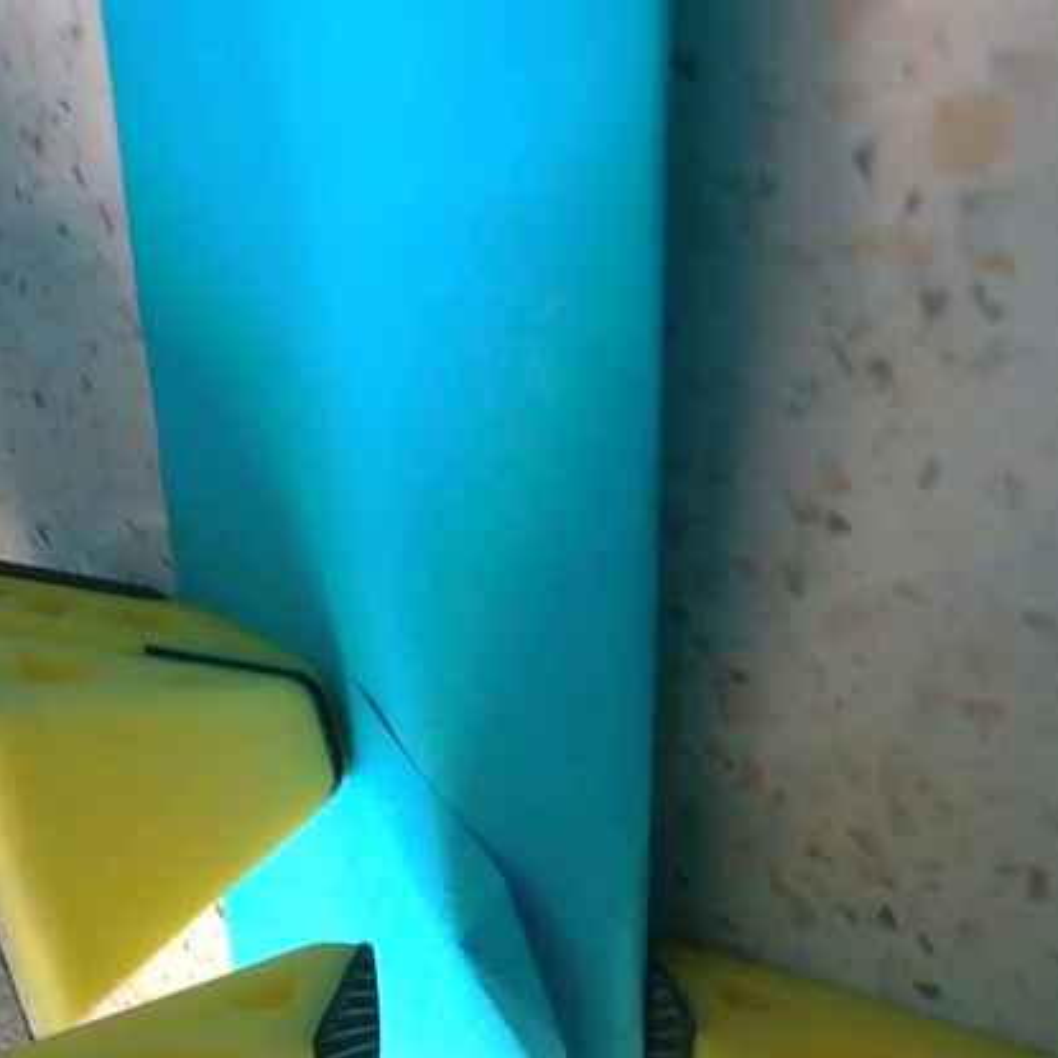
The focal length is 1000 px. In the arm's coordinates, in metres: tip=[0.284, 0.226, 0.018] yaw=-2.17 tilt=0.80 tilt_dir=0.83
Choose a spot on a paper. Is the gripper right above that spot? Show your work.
Paper: at (409, 383)
Where the gripper would land: (548, 960)
Gap right in the image ≈ -0.016 m
Gap up in the image ≈ 0.054 m
Image right, in the arm's axes = (cos(yaw), sin(yaw)) = (cos(-2.17), sin(-2.17)) = (-0.564, -0.826)
Image up, in the arm's axes = (-sin(yaw), cos(yaw)) = (0.826, -0.564)
Move = gap right × image right + gap up × image up = -0.016 × (-0.564, -0.826) + 0.054 × (0.826, -0.564) = (0.054, -0.017) m
Goal = tip + move = (0.284, 0.226) + (0.054, -0.017) = (0.338, 0.209) m
Distance to move = √(0.054² + (-0.017)²) = 0.057 m
Lined up (within 0.02 m)? 0.057 ≥ 0.02, so no
